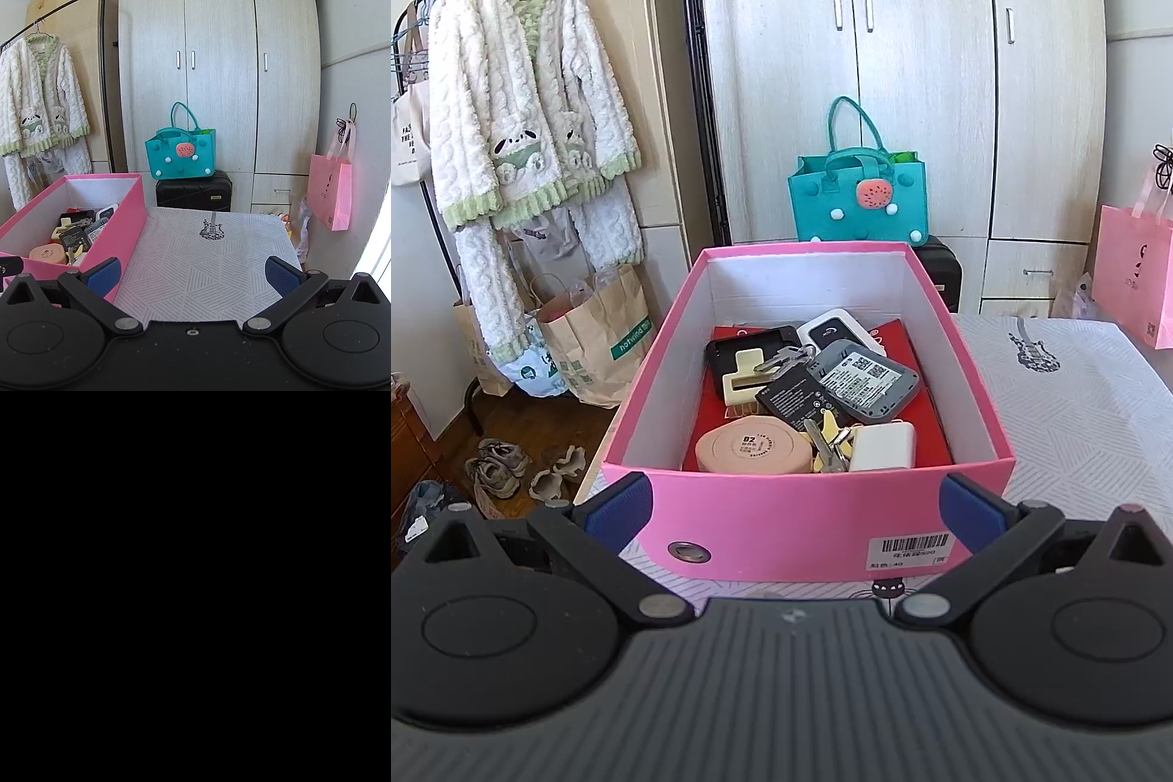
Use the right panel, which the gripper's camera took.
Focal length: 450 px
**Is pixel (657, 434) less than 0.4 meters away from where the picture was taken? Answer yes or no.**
yes

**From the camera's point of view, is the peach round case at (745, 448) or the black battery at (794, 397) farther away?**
The black battery is farther.

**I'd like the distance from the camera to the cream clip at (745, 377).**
It's about 0.381 meters away.

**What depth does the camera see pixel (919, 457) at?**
I'd estimate 0.302 meters.

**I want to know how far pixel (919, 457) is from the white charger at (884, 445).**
It's about 0.031 meters.

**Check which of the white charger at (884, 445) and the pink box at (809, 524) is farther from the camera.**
The white charger sits farther back.

